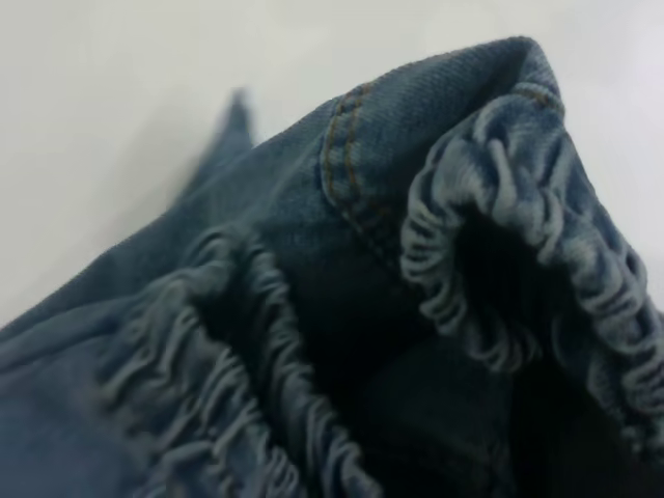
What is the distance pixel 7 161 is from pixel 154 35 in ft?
0.366

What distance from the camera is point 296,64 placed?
0.407 m

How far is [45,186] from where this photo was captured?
35.1 centimetres

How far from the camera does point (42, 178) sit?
0.351 m

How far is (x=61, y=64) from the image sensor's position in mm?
368

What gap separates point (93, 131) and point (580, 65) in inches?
12.95

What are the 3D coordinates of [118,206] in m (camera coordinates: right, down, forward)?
(-0.123, -0.028, 0.357)

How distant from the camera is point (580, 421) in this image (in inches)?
3.95

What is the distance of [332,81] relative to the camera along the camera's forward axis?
0.408m

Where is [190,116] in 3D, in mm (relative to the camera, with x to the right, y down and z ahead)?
(-89, -84, 381)

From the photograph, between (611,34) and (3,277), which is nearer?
(3,277)

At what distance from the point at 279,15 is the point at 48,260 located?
210 millimetres

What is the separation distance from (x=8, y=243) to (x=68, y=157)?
5.8 centimetres

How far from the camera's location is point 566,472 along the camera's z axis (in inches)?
3.44

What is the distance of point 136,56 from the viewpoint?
37.8cm

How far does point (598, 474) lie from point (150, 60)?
359mm

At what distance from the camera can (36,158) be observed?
0.353m

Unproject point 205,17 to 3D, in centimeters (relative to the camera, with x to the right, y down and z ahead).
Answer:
(-8.3, -15.0, 40.0)
